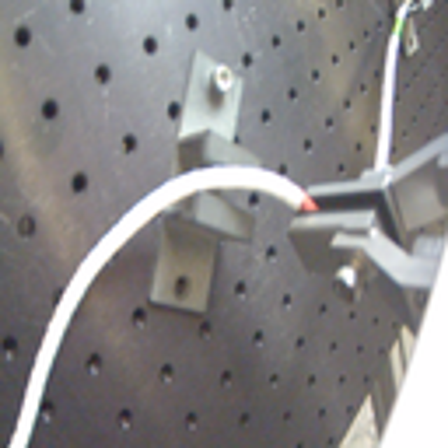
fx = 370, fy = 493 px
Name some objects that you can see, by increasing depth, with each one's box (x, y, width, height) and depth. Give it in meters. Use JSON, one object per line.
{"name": "gray plastic bracket", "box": [150, 52, 109, 260], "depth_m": 0.156}
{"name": "silver screw", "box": [210, 66, 24, 28], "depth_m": 0.170}
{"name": "gray plastic bracket", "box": [396, 0, 24, 56], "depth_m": 0.300}

